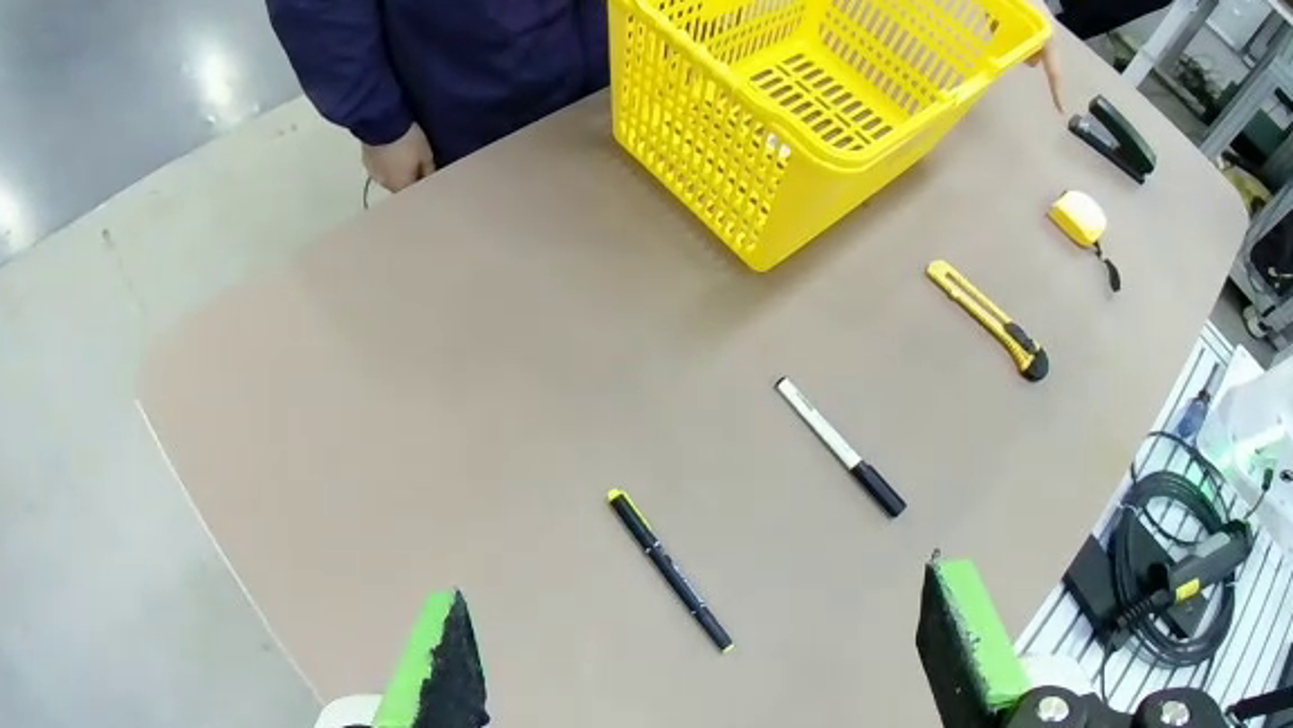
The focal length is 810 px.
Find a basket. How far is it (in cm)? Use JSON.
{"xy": [804, 39], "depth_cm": 81.5}
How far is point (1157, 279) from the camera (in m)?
0.774
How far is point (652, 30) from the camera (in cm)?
53.1
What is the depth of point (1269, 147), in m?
2.157
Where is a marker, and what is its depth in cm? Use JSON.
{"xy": [863, 472], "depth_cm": 58.6}
